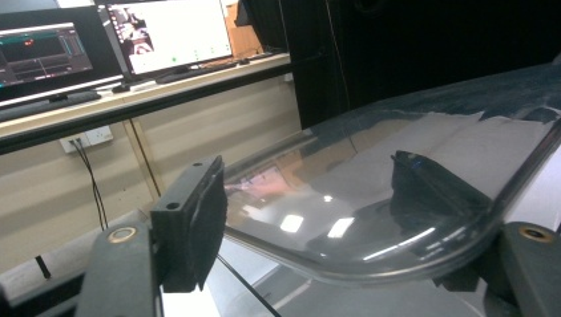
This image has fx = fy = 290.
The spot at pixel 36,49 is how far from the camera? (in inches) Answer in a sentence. The camera sees the spot at pixel 36,49 at a depth of 48.9 inches.
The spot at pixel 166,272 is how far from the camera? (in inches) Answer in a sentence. The camera sees the spot at pixel 166,272 at a depth of 2.8 inches.
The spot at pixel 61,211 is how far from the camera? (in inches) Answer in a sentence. The camera sees the spot at pixel 61,211 at a depth of 43.9 inches.
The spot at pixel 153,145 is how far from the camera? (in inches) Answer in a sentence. The camera sees the spot at pixel 153,145 at a depth of 52.0 inches.
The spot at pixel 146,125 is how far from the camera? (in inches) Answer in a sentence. The camera sees the spot at pixel 146,125 at a depth of 50.5 inches.
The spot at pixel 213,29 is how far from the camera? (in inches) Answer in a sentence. The camera sees the spot at pixel 213,29 at a depth of 65.0 inches.
